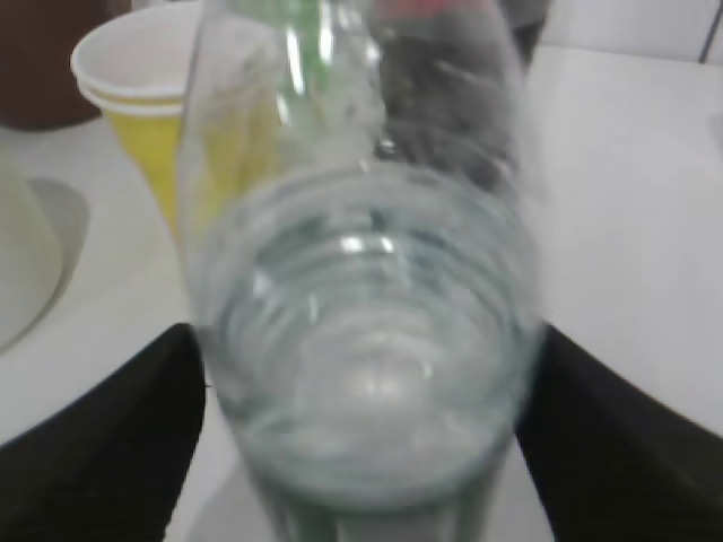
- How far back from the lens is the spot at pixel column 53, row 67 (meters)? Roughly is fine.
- about 0.28m
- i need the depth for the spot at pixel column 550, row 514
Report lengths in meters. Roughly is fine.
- about 0.10m
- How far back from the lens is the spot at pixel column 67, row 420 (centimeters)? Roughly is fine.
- about 8cm
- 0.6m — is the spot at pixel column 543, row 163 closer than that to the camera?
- yes
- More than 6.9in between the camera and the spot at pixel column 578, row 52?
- yes
